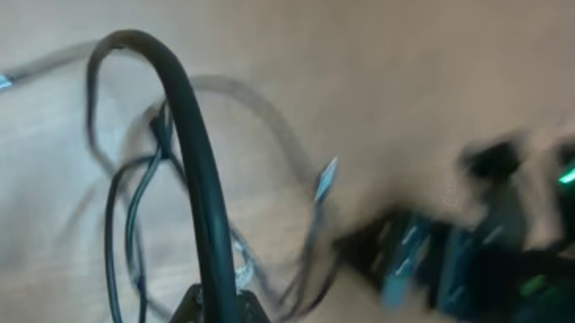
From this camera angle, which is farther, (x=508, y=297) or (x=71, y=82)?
(x=71, y=82)

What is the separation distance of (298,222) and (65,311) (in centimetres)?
20.2

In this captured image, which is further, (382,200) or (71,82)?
(382,200)

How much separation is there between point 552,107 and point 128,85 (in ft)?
1.53

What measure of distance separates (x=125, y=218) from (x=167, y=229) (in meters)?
0.04

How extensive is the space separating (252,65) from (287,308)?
211mm

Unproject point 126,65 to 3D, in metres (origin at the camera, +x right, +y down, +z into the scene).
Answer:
(-0.131, -0.078, 0.401)

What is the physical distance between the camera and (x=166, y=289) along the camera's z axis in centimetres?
40.1

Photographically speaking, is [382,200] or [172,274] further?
[382,200]

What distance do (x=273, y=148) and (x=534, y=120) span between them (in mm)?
316

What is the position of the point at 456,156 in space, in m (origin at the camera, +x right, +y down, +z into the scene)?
(0.167, -0.006, 0.538)

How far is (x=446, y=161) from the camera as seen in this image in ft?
1.75

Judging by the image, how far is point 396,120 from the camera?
0.51 meters

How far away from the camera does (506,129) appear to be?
1.871ft

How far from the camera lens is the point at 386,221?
38.0 centimetres

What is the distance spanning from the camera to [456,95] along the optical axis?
21.47 inches

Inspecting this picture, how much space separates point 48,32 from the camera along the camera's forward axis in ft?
1.23

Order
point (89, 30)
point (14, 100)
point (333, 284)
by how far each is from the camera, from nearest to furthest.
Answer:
point (14, 100) → point (89, 30) → point (333, 284)

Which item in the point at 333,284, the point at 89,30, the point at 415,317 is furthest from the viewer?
the point at 415,317

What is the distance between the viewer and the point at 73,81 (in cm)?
38.2

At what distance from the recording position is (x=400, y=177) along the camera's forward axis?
50.6 cm

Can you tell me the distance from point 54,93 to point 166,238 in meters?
0.14

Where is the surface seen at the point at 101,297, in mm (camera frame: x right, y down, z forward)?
(-141, 103, 379)
